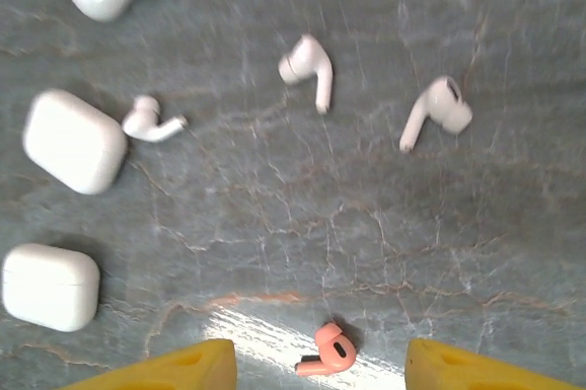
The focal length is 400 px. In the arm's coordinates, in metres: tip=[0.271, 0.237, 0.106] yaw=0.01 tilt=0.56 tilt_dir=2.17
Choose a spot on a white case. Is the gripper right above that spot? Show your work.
White case: at (50, 284)
Spot straight below the gripper: (386, 287)
Error right in the picture ≈ -0.178 m
Error up in the picture ≈ -0.005 m
Picture right, in the arm's axes = (cos(yaw), sin(yaw)) = (cos(0.01), sin(0.01)) = (1.000, 0.010)
Picture up, in the arm's axes = (-sin(yaw), cos(yaw)) = (-0.010, 1.000)
Move = error right * picture right + error up * picture up = -0.178 * (1.000, 0.010) + (-0.005) * (-0.010, 1.000) = (-0.178, -0.007) m
Goal = tip + move = (0.271, 0.237) + (-0.178, -0.007) = (0.093, 0.230) m
Distance to move = sqrt((-0.178)^2 + (-0.007)^2) = 0.178 m
Lined up (within 0.02 m)? 0.178 >= 0.02, so no
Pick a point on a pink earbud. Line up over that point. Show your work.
Pink earbud: at (337, 349)
Spot straight below the gripper: (386, 287)
Error right in the picture ≈ -0.020 m
Error up in the picture ≈ -0.027 m
Picture right, in the arm's axes = (cos(yaw), sin(yaw)) = (cos(0.01), sin(0.01)) = (1.000, 0.010)
Picture up, in the arm's axes = (-sin(yaw), cos(yaw)) = (-0.010, 1.000)
Move = error right * picture right + error up * picture up = -0.020 * (1.000, 0.010) + (-0.027) * (-0.010, 1.000) = (-0.020, -0.027) m
Goal = tip + move = (0.271, 0.237) + (-0.020, -0.027) = (0.251, 0.210) m
Distance to move = sqrt((-0.020)^2 + (-0.027)^2) = 0.034 m
Lined up already (within 0.02 m)? 0.034 >= 0.02, so no
